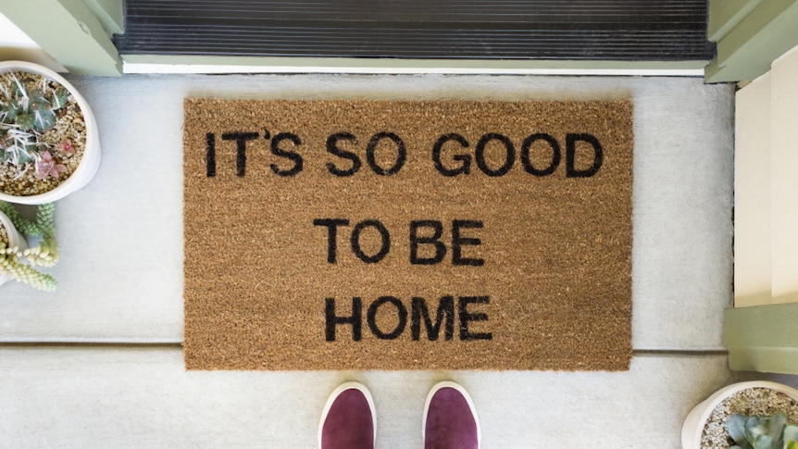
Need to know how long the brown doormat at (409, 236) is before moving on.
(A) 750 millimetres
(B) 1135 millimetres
A
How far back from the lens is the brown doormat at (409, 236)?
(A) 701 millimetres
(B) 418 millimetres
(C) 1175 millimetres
C
